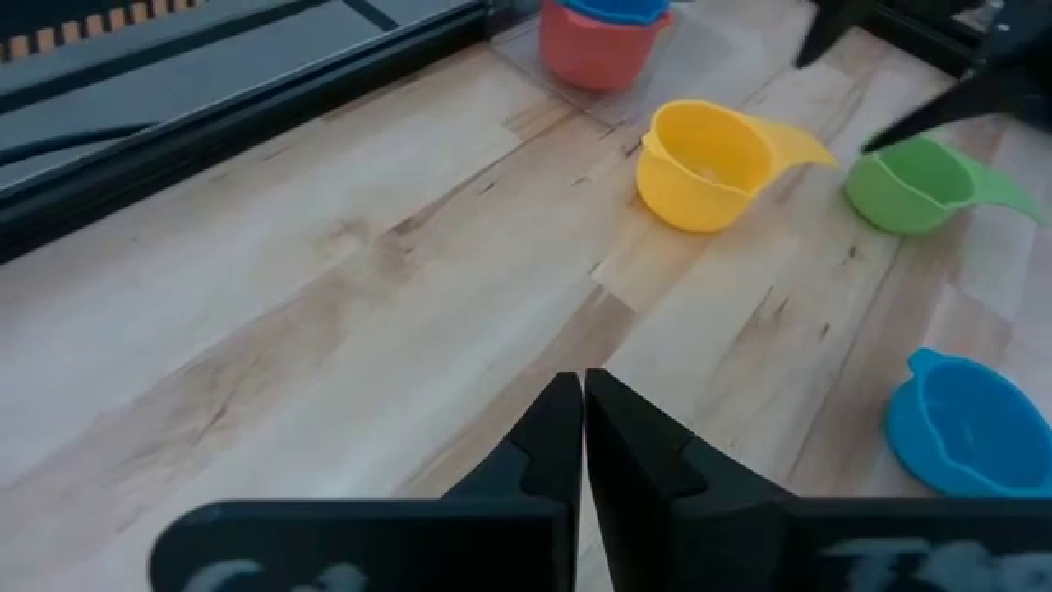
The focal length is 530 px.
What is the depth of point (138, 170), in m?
0.260
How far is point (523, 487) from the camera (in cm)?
6.0
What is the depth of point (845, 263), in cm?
33.4
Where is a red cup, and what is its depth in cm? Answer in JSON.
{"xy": [587, 46], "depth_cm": 34.5}
